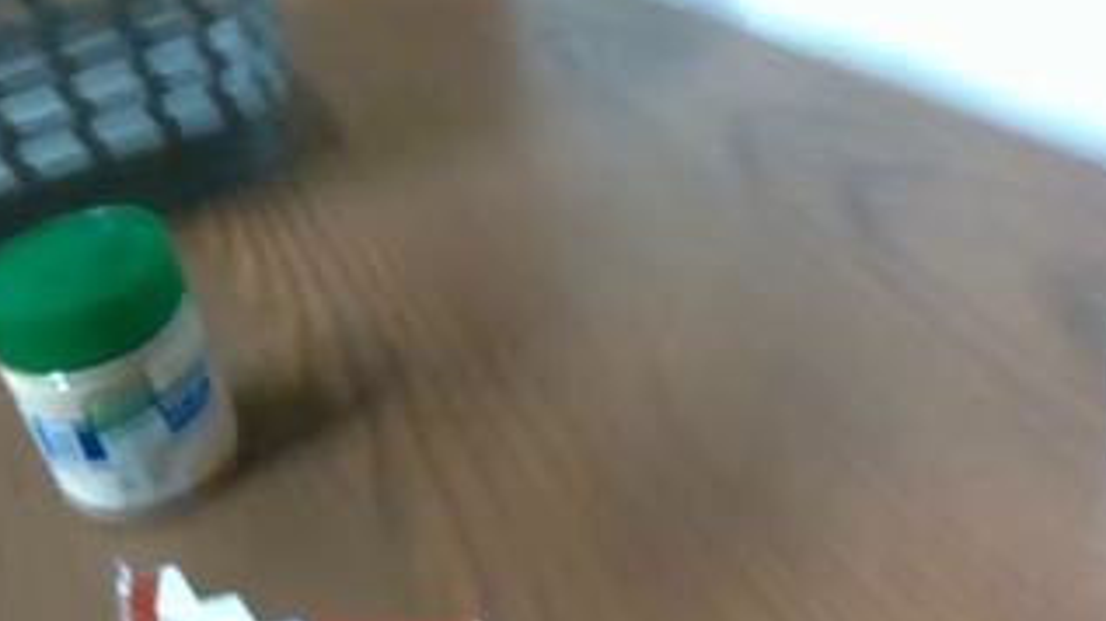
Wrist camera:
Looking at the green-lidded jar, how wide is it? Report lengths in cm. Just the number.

6.1

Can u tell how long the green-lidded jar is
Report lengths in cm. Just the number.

9.9

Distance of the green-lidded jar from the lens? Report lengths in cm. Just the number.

34.0

